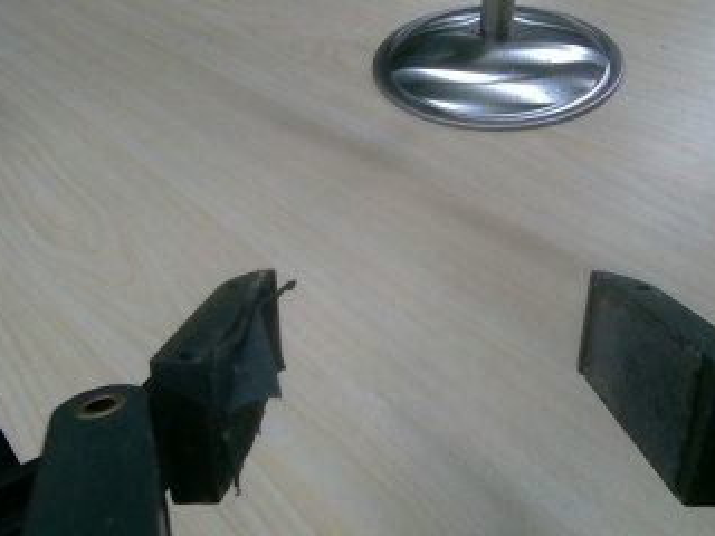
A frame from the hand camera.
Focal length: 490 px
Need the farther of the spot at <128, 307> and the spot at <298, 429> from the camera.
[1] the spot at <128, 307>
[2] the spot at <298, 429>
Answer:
[1]
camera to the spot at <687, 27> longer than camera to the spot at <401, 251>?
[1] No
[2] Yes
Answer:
[2]
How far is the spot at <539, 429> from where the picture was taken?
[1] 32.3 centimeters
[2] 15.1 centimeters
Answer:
[2]
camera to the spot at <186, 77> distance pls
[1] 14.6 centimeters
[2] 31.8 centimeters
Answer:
[2]
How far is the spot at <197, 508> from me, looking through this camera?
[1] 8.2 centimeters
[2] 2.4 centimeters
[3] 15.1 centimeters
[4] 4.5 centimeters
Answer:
[3]
